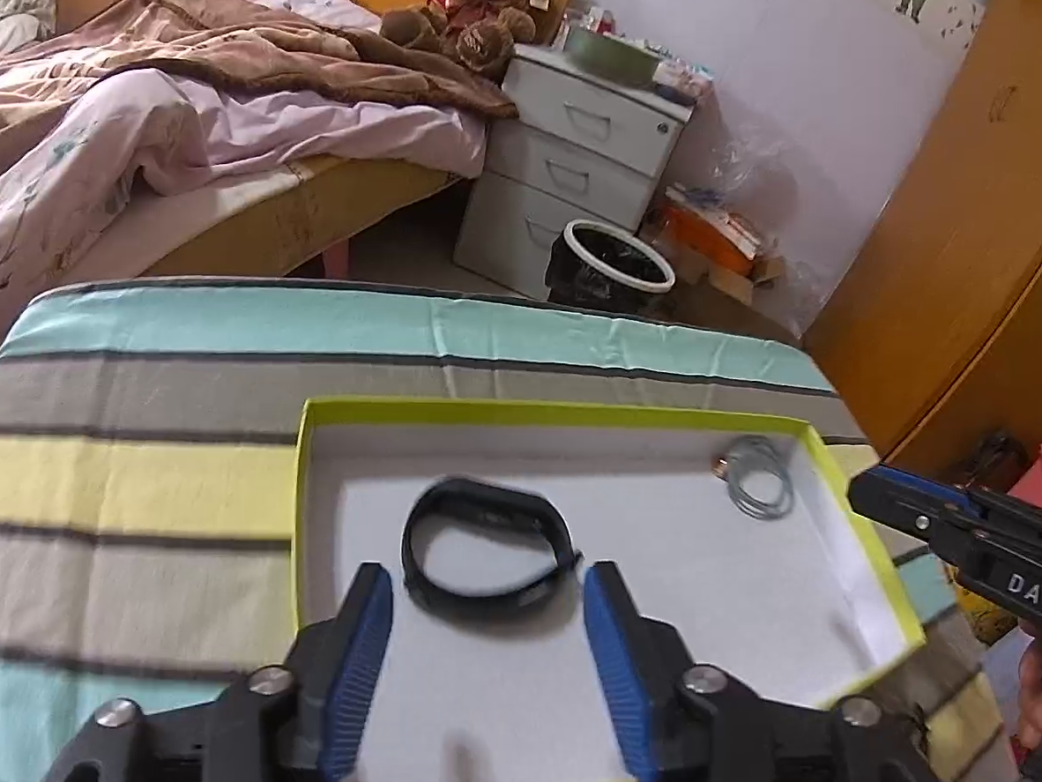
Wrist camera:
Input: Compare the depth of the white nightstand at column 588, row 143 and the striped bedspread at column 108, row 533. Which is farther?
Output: The farther one is the white nightstand.
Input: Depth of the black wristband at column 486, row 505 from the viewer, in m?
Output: Its depth is about 0.208 meters.
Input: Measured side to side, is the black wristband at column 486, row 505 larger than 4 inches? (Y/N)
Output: N
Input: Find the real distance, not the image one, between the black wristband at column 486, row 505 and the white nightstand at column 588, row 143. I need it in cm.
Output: The distance is about 105.0 centimeters.
